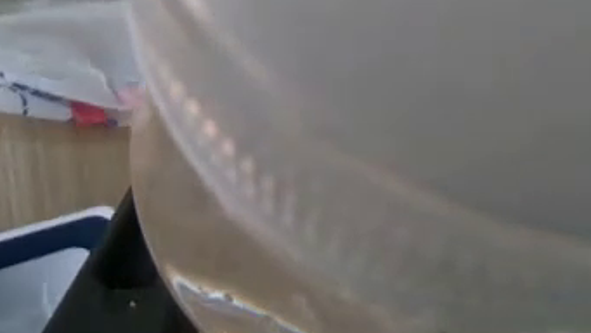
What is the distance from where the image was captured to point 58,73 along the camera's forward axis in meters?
0.282

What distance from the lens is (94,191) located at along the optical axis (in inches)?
12.06

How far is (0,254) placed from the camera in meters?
0.215

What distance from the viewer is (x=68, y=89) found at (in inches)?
11.60

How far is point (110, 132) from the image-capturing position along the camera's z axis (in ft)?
1.066

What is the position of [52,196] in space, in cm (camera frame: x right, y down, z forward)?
(-12.4, 1.5, 29.0)

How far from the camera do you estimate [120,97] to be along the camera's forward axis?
1.018 feet

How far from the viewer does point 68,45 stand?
282 mm

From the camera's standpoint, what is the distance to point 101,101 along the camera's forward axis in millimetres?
313

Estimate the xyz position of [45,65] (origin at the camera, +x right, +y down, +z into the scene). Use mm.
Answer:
(-121, -50, 274)

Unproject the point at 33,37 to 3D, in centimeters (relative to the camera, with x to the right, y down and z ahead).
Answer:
(-12.4, -6.2, 26.7)

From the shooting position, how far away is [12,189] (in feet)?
0.916
